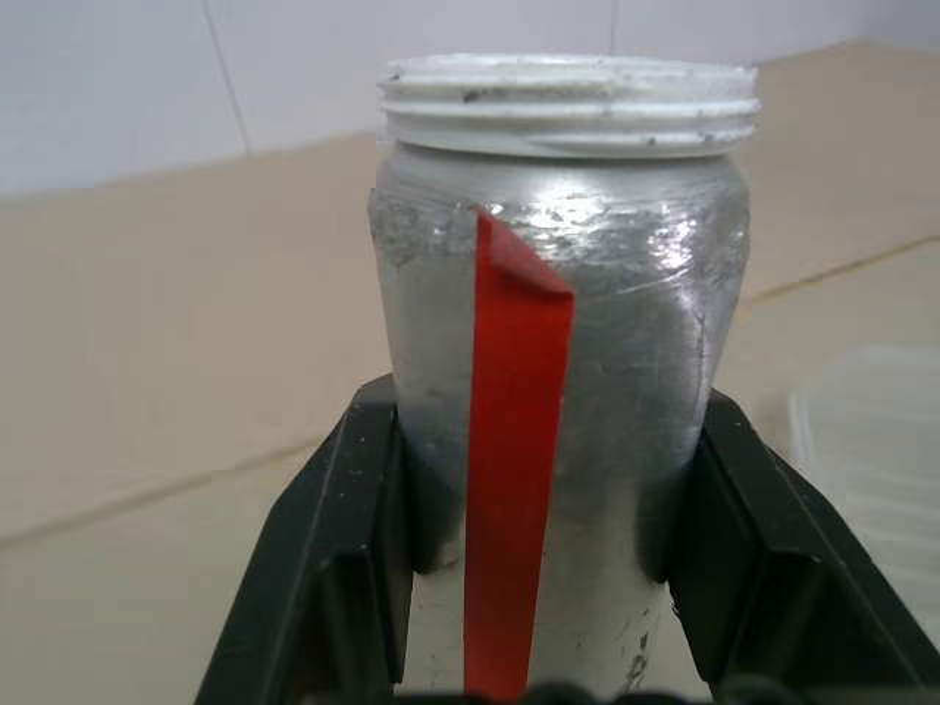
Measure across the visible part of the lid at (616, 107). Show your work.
True size ≈ 4.0 cm
Edges: (382, 102), (756, 111)
Apparent size = √((756 - 382)² + (111 - 102)²) = 374 px
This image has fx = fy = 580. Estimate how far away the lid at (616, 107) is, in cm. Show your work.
Distance = focal length × true size / apparent size = 580 × 4.0 / 374 = 6.2 cm
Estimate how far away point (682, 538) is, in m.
0.076
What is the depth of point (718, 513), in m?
0.066
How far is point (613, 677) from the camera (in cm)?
8.5
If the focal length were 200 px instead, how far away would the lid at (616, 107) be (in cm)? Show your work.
Distance = focal length × true size / apparent size = 200 × 4.0 / 374 = 2.1 cm
